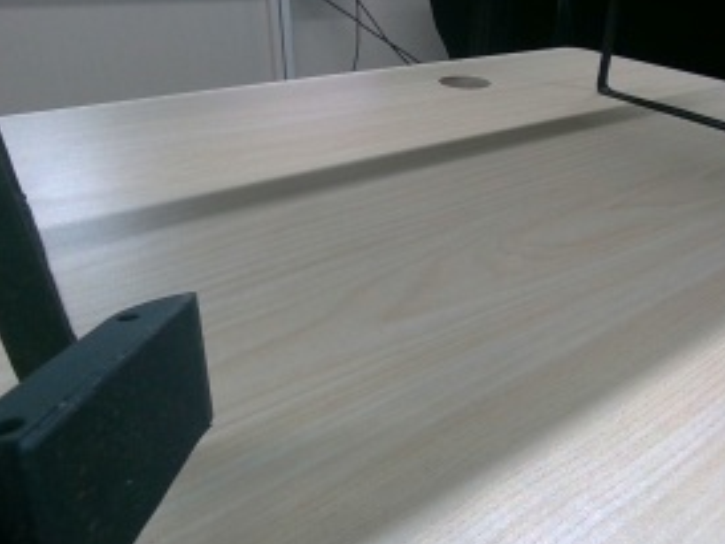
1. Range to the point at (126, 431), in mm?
73 millimetres.
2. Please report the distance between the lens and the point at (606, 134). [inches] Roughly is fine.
Roughly 15 inches from the viewpoint.
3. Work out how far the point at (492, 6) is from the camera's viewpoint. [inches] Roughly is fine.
Looks like 57 inches.
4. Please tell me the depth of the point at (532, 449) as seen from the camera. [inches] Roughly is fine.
Depth: 6 inches.
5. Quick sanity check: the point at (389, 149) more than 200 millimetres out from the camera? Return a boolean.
True
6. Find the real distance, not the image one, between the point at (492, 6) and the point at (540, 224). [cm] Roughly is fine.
Just about 138 centimetres.
